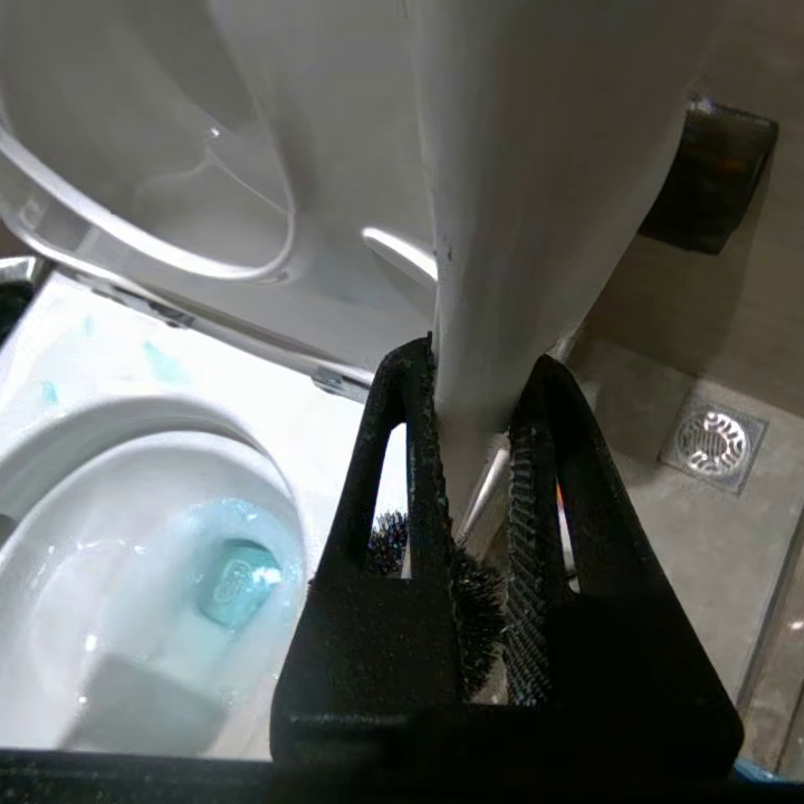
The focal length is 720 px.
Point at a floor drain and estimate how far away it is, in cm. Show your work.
Position in the image: (716, 433)
Edges: (675, 427), (753, 458)
Apparent span = sqrt((753 - 675)^2 + (458 - 427)^2) = 84 px
True span: about 9.6 cm
Depth = focal length * true span / apparent span = 720 * 9.6 / 84 = 82.3 cm
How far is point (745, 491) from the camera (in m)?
0.84
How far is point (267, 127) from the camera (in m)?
0.27
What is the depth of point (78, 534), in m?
0.61
